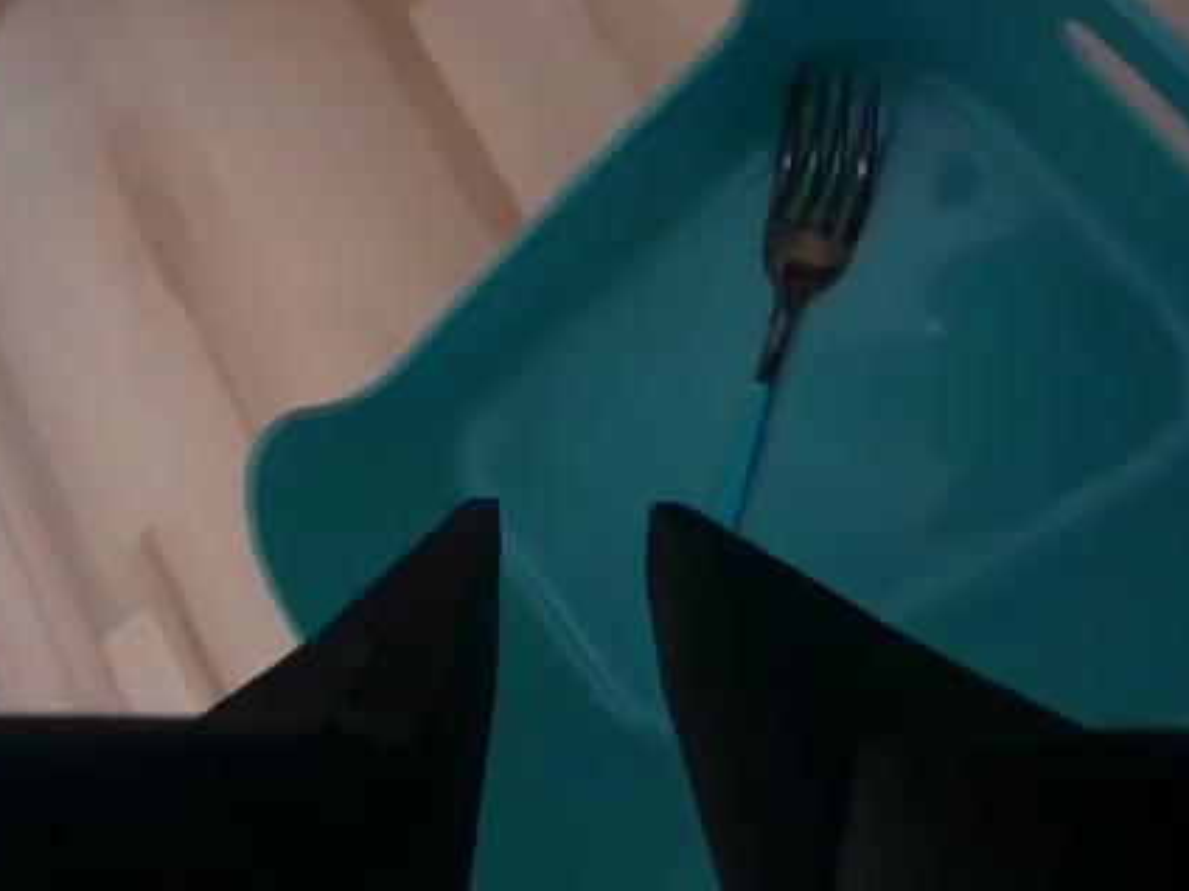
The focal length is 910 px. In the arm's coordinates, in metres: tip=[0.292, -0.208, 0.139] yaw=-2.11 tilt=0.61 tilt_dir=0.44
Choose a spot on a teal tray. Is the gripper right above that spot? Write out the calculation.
Teal tray: at (1061, 79)
Where the gripper would land: (827, 460)
Offset right in the image ≈ 0.050 m
Offset up in the image ≈ 0.078 m
Image right, in the arm's axes = (cos(yaw), sin(yaw)) = (cos(-2.11), sin(-2.11)) = (-0.513, -0.858)
Image up, in the arm's axes = (-sin(yaw), cos(yaw)) = (0.858, -0.513)
Move = offset right × image right + offset up × image up = 0.050 × (-0.513, -0.858) + 0.078 × (0.858, -0.513) = (0.041, -0.083) m
New position = tip + move = (0.292, -0.208) + (0.041, -0.083) = (0.333, -0.291) m
Length of the move = √(0.041² + (-0.083)²) = 0.093 m
Lined up (within 0.02 m)? 0.093 ≥ 0.02, so no
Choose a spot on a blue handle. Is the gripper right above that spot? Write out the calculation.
Blue handle: at (747, 444)
Where the gripper would land: (827, 460)
Offset right in the image ≈ -0.020 m
Offset up in the image ≈ 0.003 m
Image right, in the arm's axes = (cos(yaw), sin(yaw)) = (cos(-2.11), sin(-2.11)) = (-0.513, -0.858)
Image up, in the arm's axes = (-sin(yaw), cos(yaw)) = (0.858, -0.513)
Move = offset right × image right + offset up × image up = -0.020 × (-0.513, -0.858) + 0.003 × (0.858, -0.513) = (0.013, 0.016) m
New position = tip + move = (0.292, -0.208) + (0.013, 0.016) = (0.305, -0.192) m
Length of the move = √(0.013² + 0.016²) = 0.021 m
Lined up (within 0.02 m)? 0.021 ≥ 0.02, so no
